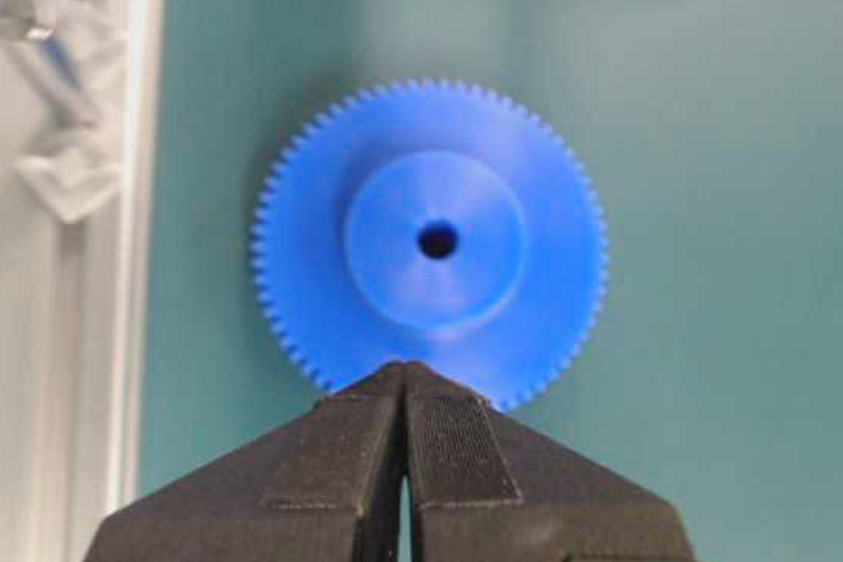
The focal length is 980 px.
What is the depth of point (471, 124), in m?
0.29
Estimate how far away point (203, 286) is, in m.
0.29
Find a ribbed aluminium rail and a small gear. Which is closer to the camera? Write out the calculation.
Ribbed aluminium rail: at (34, 442), depth ~ 25.9 cm
Small gear: at (431, 244), depth ~ 28.8 cm
Compare the depths: 25.9 < 28.8
Closer: ribbed aluminium rail
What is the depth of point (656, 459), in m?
0.30
